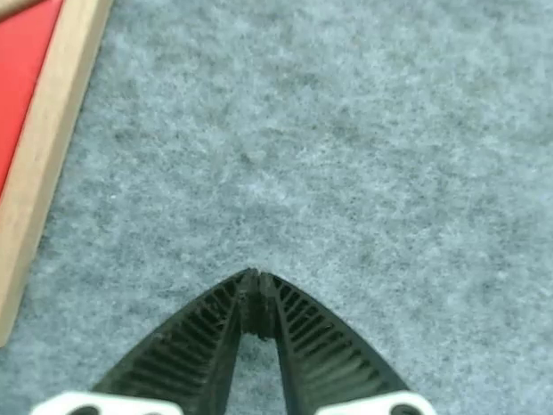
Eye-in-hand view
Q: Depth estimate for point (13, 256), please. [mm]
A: Around 114 mm.
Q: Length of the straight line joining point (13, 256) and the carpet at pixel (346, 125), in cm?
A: Approximately 10.6 cm.
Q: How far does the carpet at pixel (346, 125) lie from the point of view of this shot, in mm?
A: Close to 131 mm.
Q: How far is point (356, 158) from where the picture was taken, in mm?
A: I'd say 131 mm.
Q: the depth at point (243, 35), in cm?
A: 13.1 cm from the camera.
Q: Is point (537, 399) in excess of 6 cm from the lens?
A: yep
